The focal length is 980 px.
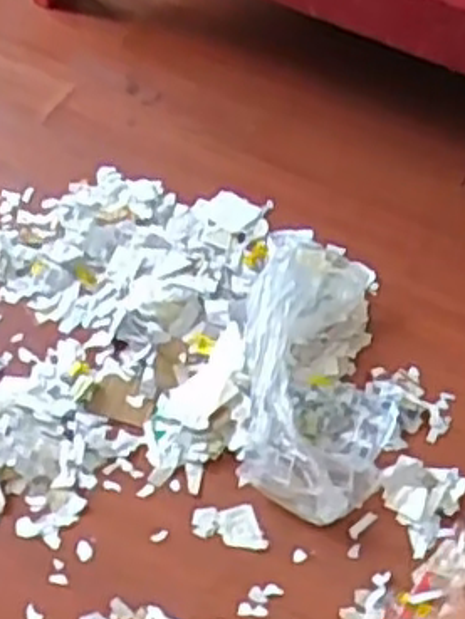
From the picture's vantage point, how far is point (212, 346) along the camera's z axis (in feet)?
5.11

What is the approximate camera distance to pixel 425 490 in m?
1.41

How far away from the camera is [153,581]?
4.453ft

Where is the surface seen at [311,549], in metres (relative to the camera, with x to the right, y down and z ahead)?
(0.112, 0.343, 1.370)

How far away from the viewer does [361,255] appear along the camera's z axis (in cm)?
173.0

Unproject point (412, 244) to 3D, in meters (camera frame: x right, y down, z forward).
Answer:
(0.303, -0.110, 1.637)

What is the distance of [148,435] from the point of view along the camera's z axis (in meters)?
1.48

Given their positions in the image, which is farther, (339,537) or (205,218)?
(205,218)

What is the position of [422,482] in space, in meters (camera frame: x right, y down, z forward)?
(0.281, 0.257, 1.418)

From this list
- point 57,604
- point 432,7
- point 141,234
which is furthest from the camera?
point 141,234

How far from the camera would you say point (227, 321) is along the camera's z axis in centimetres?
157.3

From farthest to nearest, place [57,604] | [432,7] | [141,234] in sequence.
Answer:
[141,234], [432,7], [57,604]

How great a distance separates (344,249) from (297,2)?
41.8cm

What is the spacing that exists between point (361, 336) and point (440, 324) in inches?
5.16

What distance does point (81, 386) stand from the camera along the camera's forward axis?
1.52 meters

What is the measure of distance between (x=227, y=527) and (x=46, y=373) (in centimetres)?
38.2

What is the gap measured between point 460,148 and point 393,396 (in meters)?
0.49

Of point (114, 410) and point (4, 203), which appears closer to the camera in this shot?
point (114, 410)

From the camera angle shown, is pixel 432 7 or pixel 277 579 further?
pixel 432 7

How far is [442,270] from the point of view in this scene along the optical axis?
161.3cm

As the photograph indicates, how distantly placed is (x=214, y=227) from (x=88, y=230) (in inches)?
8.41

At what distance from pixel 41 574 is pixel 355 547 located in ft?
1.45

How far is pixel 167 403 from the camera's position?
1496 millimetres
